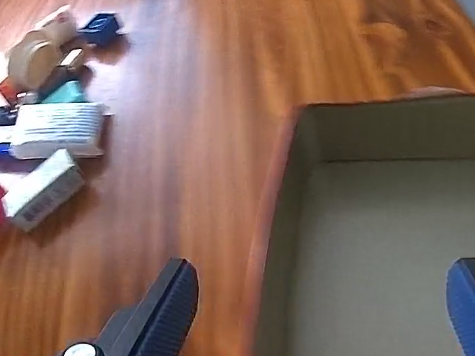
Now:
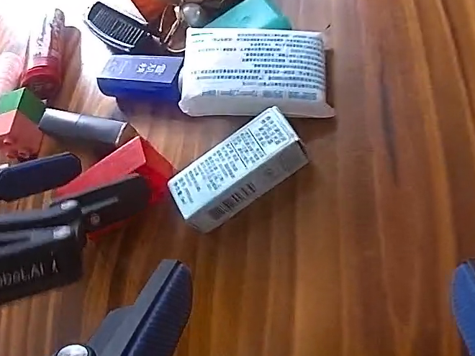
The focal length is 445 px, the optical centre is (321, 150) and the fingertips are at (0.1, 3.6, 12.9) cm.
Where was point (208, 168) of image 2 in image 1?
[24, 188]
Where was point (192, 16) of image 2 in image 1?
[32, 99]
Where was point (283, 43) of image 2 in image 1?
[76, 110]
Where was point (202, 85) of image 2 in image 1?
[24, 138]
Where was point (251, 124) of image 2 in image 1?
[49, 159]
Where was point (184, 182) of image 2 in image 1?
[10, 198]
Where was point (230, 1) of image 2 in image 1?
[54, 88]
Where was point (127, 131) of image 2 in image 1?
out of view
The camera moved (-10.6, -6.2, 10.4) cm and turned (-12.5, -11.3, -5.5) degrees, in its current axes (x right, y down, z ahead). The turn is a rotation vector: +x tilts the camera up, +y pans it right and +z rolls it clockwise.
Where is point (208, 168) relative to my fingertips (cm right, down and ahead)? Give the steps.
Same point in image 1: (24, 188)
Lens distortion: noticeable, but triangulation still works here
With the camera's turn undone = (24, 188) rotated by (12.5, 11.3, 5.5) degrees = (137, 69)
Shift in y = 69 - 168 = -99 px
Pixels from centre = 69 - 150 = -81 px
Depth = (focal length * move down - pixels from centre * move ahead) / shift = (445 * (-6.2) - (-81) * 10.4) / (-99) = (-2759 - (-842.4)) / (-99) = -1916.6 / (-99) = 19.4 cm
Right of the camera = (x - centre x) * depth / focal length = (208 - 321) * 19.4 / 445 = -4.9 cm
Down from the camera = (y - centre y) * depth / focal length = (168 - 150) * 19.4 / 445 = 0.8 cm
From the fingertips = (right, down, depth) - fingertips = (-4.9, 0.8, 19.4) - (0.1, 3.6, 12.9) = (-5.0, -2.8, 6.5) cm
Is that point where the fingertips would close? no
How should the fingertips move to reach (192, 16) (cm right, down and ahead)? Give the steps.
Same point in image 1: (32, 99)
Lens distortion: too large to triangulate
Depth by eye ~ 26.6 cm
Right of the camera ~ -8.2 cm
Down from the camera ~ -8.6 cm
From the fingertips = (right, down, depth) - fingertips = (-8.2, -8.6, 26.6) - (0.1, 3.6, 12.9) = (-8.3, -12.2, 13.7) cm
Is that point where the fingertips would close? no
